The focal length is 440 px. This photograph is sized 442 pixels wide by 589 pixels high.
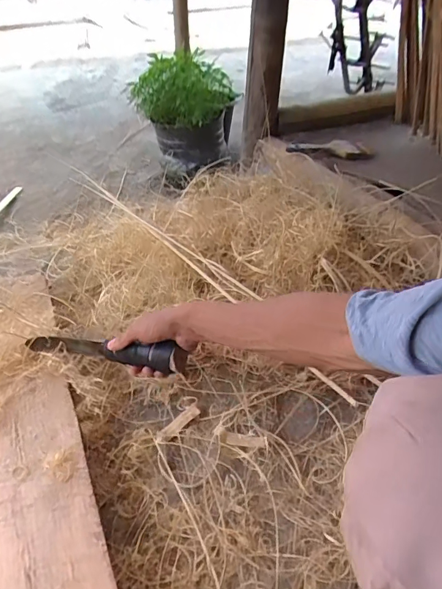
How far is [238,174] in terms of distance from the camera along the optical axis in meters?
1.09

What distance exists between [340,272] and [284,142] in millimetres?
506

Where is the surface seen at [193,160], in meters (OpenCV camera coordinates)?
(-0.088, -0.426, 1.388)

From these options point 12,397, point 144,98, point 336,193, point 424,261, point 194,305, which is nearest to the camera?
point 194,305

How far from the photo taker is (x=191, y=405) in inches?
29.00

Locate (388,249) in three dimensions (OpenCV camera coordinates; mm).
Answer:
(301, -81, 787)

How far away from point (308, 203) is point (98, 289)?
1.602ft

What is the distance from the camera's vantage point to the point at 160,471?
2.181 feet

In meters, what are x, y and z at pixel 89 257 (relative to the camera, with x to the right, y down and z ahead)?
(-0.303, -0.085, 1.004)

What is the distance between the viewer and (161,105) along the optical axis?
1.24m

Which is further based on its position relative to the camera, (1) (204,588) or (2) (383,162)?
(2) (383,162)

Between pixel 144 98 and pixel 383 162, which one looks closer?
pixel 383 162

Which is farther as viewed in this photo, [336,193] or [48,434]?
[336,193]

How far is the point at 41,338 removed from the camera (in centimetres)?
71.4

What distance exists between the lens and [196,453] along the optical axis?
0.67m

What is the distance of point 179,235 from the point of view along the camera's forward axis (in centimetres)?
89.3

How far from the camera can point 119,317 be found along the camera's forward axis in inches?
33.34

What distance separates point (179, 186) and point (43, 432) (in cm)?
96.7

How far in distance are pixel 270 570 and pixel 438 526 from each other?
47.5 cm

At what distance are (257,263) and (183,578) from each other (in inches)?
19.86

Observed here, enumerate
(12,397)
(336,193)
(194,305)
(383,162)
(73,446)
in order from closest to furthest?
(194,305) → (73,446) → (12,397) → (336,193) → (383,162)

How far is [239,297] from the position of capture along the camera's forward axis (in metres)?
0.82

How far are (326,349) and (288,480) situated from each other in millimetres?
308
